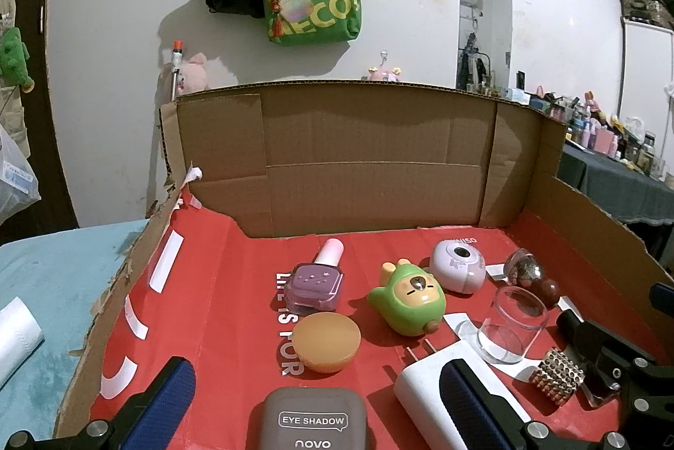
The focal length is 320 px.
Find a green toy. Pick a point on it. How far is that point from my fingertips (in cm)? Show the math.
Where the fingertips would meet: at (314, 355), depth: about 13.1 cm
Green toy: at (408, 298), depth: about 17.1 cm
Ahead = object depth - fingertip depth = 17.1 - 13.1 = 4.0 cm
Right of the fingertips: about 5.2 cm
Down from the fingertips: about -2.0 cm
Distance = sqrt(ahead^2 + right^2 + down^2) = sqrt(4.0^2 + 5.2^2 + (-2.0)^2) = 6.9 cm
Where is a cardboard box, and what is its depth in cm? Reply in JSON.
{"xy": [328, 156], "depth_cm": 25.2}
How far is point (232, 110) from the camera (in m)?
0.22
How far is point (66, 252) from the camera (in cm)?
28.1
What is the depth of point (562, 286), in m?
0.23
